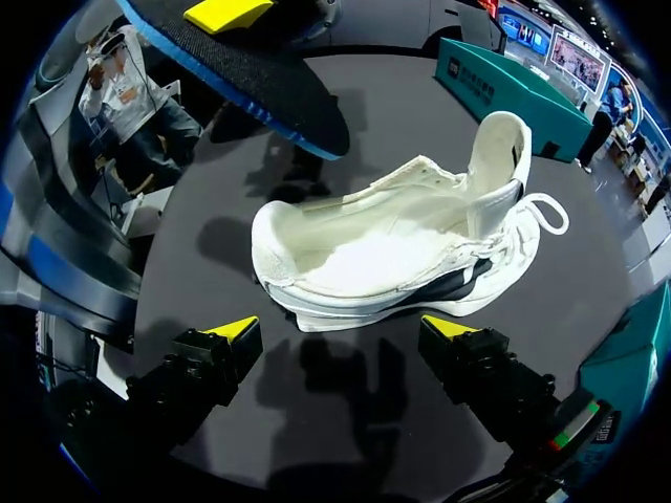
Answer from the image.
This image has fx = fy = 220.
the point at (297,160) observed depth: 31.2 centimeters
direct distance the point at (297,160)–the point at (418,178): 22.3 centimeters
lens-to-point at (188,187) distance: 31.1 centimeters
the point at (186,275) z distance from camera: 23.2 centimeters
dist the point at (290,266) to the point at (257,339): 4.4 centimeters
